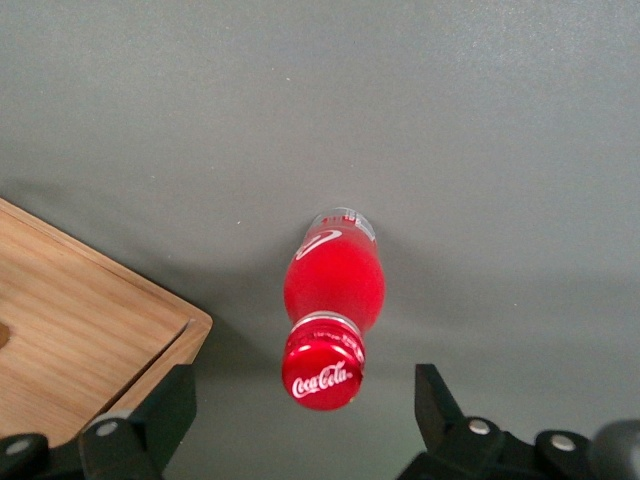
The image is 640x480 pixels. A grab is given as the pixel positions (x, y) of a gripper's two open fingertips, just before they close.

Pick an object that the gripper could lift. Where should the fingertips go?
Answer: [[263, 325], [389, 337]]

